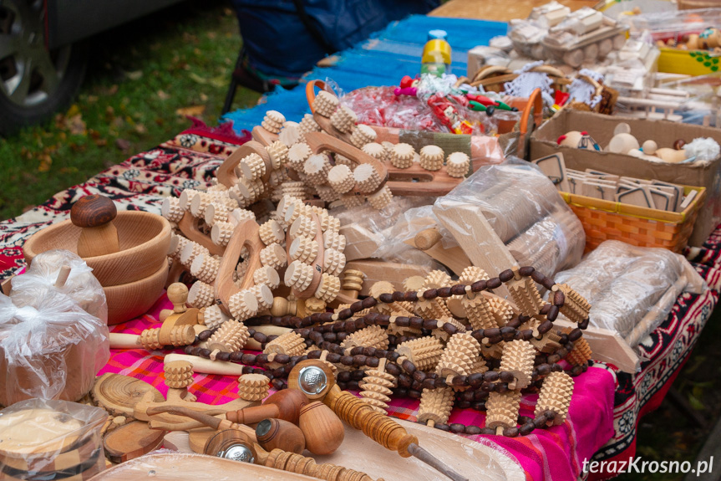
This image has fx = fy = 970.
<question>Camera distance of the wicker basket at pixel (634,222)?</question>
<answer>1.56 m.</answer>
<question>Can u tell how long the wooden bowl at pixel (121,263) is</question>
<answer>0.20 m.</answer>
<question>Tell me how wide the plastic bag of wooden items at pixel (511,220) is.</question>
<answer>0.23 m.</answer>
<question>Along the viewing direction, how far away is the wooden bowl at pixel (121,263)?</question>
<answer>1.32 m.</answer>
